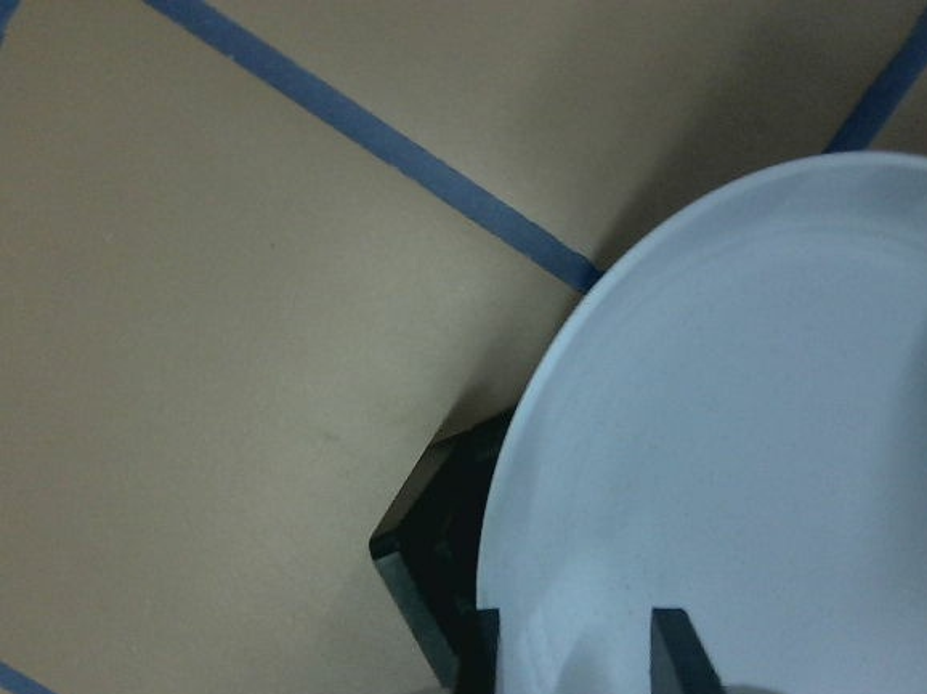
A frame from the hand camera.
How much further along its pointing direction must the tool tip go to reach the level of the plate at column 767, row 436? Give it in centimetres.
Approx. 3.7 cm.
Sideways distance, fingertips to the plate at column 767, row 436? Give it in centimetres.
5.2 cm to the right or so.
